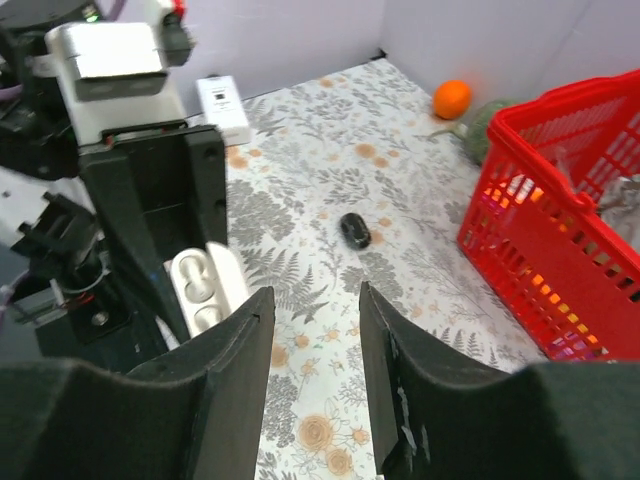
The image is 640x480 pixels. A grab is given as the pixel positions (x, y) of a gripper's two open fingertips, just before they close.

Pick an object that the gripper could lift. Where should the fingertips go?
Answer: [[334, 248], [372, 219]]

